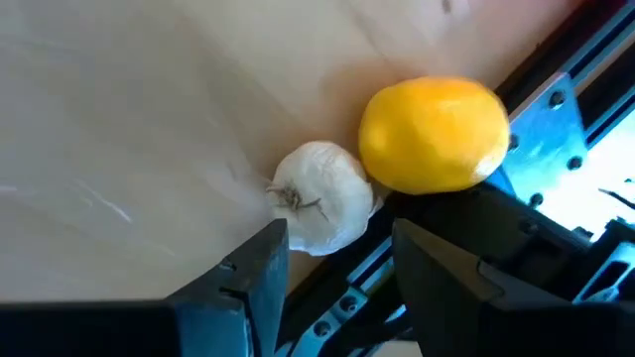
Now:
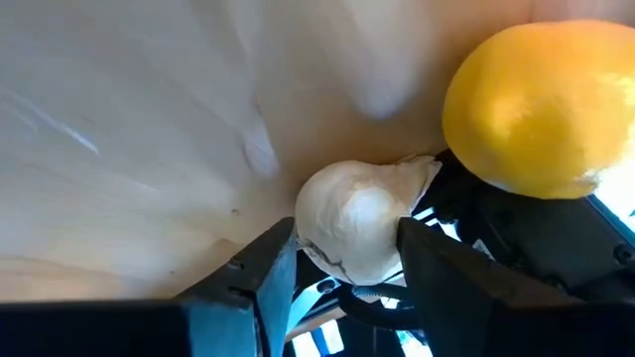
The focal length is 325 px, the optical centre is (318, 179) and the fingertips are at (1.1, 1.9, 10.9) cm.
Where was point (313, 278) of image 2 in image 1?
[308, 320]
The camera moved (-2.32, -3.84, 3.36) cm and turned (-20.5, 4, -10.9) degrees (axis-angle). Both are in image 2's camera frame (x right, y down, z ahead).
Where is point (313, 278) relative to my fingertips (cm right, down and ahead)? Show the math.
Same point in image 1: (308, 320)
Lens distortion: small
Without the rotation = (308, 320) rotated by (20.5, -4, 10.9) degrees = (273, 191)
Shift in y = 191 − 278 = -87 px
Pixels from centre = 191 − 179 = 12 px
Depth = (focal length × move down − pixels from centre × move ahead) / shift = (325 × (-3.84) − 12 × 3.36) / (-87) = (-1248 − 40.32) / (-87) = -1288.32 / (-87) = 14.8 cm
Right of the camera = (x − centre x) × depth / focal length = (313 − 318) × 14.8 / 325 = -0.2 cm
Down from the camera = (y − centre y) × depth / focal length = (278 − 179) × 14.8 / 325 = 4.5 cm
Offset = (right, down, depth) − fingertips = (-0.2, 4.5, 14.8) − (1.1, 1.9, 10.9) = (-1.3, 2.6, 3.9) cm
Between the fingers? no
